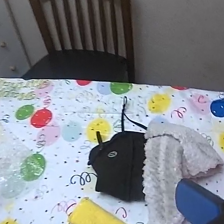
Q1. Does the balloon-print tablecloth at <55, 119> fall at a range of less than 90 cm from the camera? Reply YES or NO.
A1. YES

Q2. how far away is the black pouch at <123, 164> from the camera in this shot
Report lengths in cm.
A2. 38.6 cm

Q3. the depth at the yellow cloth at <104, 222>, in cm?
A3. 33.6 cm

